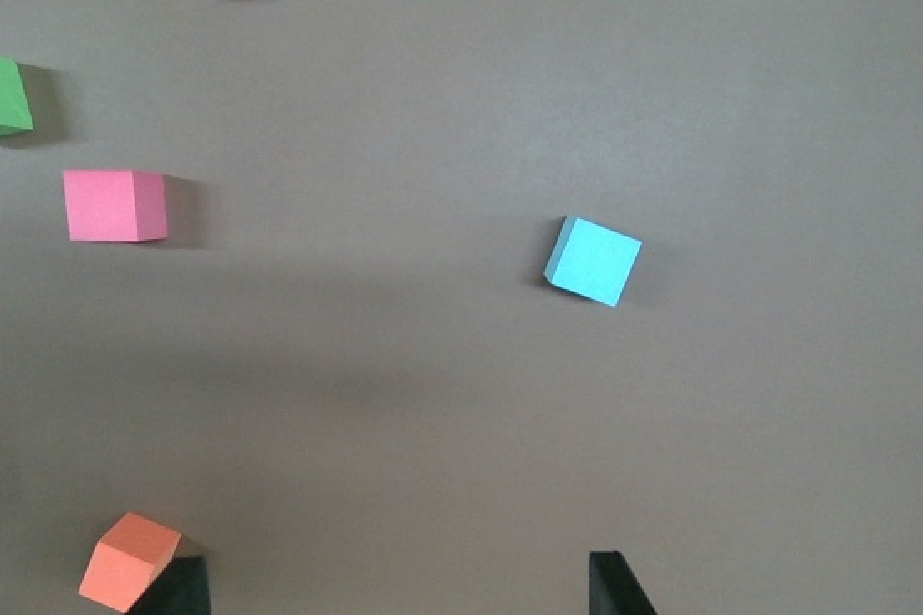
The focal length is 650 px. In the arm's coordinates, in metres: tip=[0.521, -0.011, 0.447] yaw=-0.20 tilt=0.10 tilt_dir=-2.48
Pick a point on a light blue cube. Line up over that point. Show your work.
Light blue cube: pixel (594, 259)
Where the gripper would land: (458, 299)
Error right in the picture ~ 0.115 m
Error up in the picture ~ 0.042 m
Picture right, in the arm's axes = (cos(yaw), sin(yaw)) = (cos(-0.20), sin(-0.20)) = (0.980, -0.199)
Picture up, in the arm's axes = (-sin(yaw), cos(yaw)) = (0.199, 0.980)
Move = error right * picture right + error up * picture up = 0.115 * (0.980, -0.199) + 0.042 * (0.199, 0.980) = (0.121, 0.018) m
Target = tip + move = (0.521, -0.011) + (0.121, 0.018) = (0.642, 0.007) m
Length of the move = sqrt(0.121**2 + 0.018**2) = 0.122 m
Lined up to begin with (within 0.02 m)? 0.122 >= 0.02, so no
